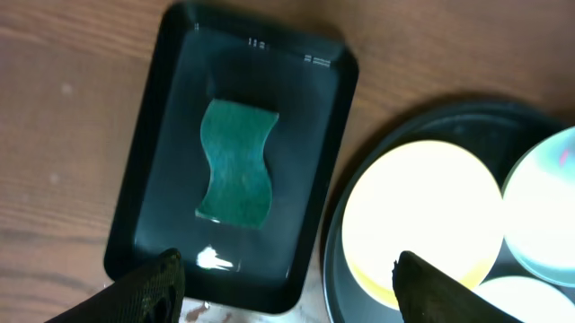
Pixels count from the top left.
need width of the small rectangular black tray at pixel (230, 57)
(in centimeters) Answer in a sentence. From the image, the width of the small rectangular black tray at pixel (230, 57) is estimated at 19.6 cm.
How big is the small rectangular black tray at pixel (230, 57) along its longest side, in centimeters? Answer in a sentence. Tip to tip, the small rectangular black tray at pixel (230, 57) measures about 28.1 cm.
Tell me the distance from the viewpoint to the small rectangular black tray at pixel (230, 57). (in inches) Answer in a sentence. Looking through the camera, the small rectangular black tray at pixel (230, 57) is about 12.0 in away.
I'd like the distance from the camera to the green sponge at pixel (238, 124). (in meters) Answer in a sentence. The camera is separated from the green sponge at pixel (238, 124) by 0.277 m.
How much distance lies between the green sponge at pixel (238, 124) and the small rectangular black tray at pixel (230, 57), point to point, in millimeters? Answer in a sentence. A straight line from the green sponge at pixel (238, 124) to the small rectangular black tray at pixel (230, 57) would be 79 mm long.
